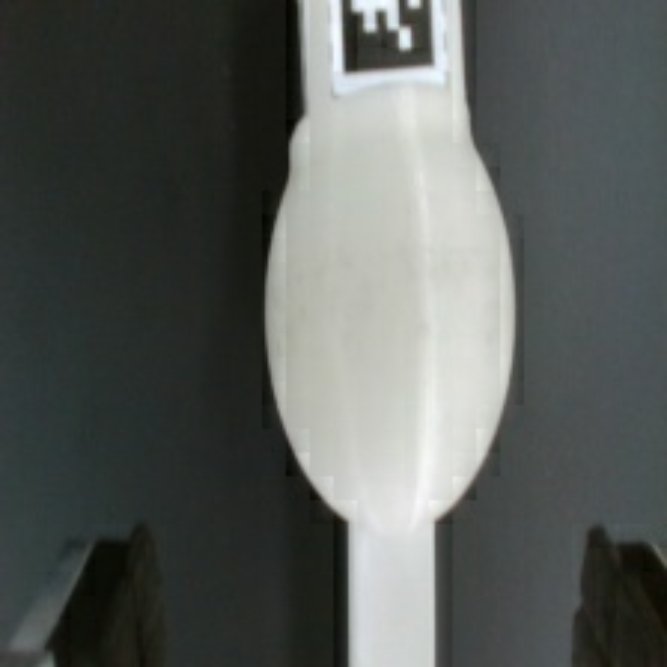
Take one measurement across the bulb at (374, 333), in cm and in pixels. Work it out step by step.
Real size ~ 5.4 cm
Endpoints: (266, 333), (513, 333)
Apparent size = 513 - 266 = 247 px
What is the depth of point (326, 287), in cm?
9.3
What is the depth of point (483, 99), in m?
0.147
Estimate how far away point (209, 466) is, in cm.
14.9
